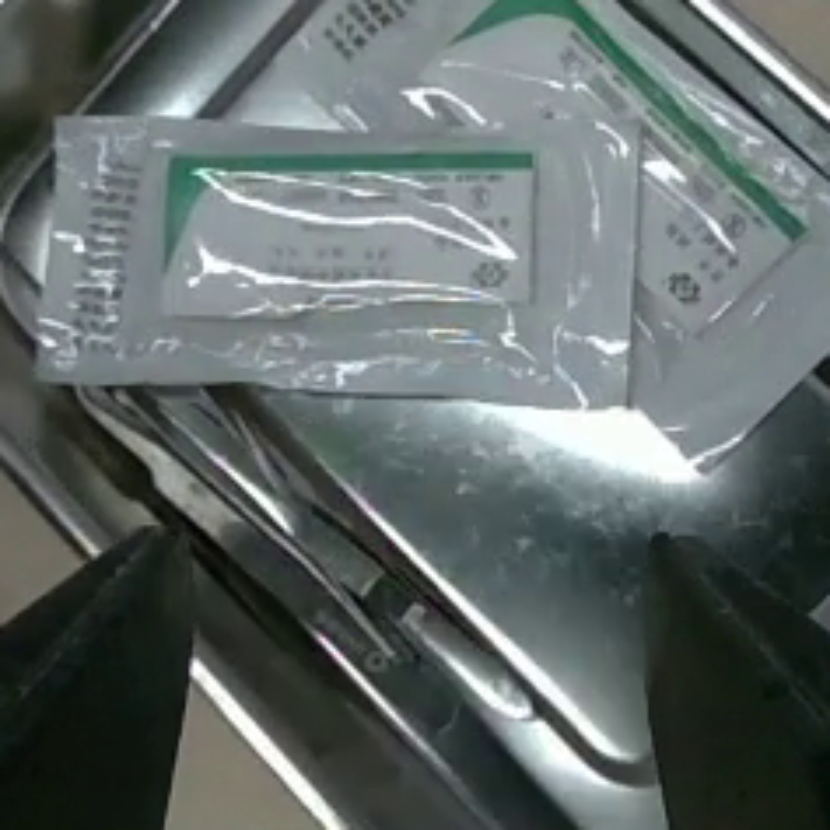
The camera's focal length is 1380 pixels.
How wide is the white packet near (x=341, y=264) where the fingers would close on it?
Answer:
Around 5.4 cm.
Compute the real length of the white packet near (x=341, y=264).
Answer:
Around 12.9 cm.
